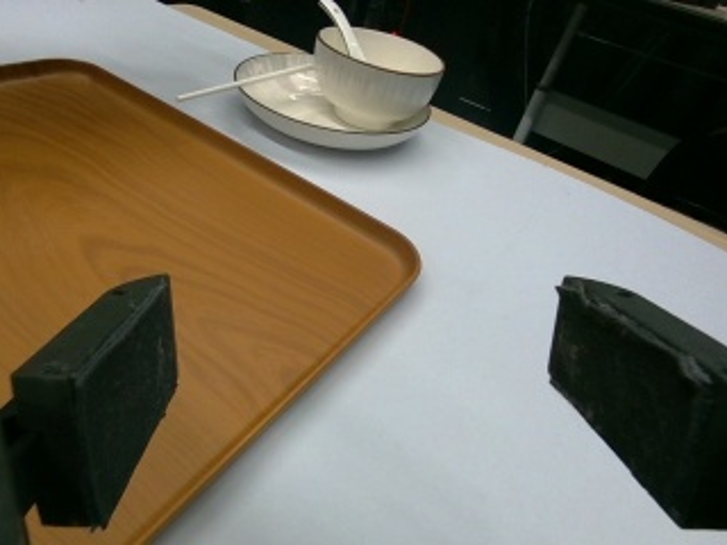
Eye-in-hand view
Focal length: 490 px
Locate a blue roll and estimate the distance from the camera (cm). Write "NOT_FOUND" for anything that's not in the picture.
NOT_FOUND
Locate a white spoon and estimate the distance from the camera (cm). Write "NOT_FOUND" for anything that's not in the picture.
column 341, row 26, 45 cm
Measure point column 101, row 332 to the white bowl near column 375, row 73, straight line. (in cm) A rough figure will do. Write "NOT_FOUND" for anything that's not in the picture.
About 36 cm apart.
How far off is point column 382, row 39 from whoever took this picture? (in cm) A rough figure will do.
47 cm, roughly.
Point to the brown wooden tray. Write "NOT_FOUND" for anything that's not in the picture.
column 12, row 205
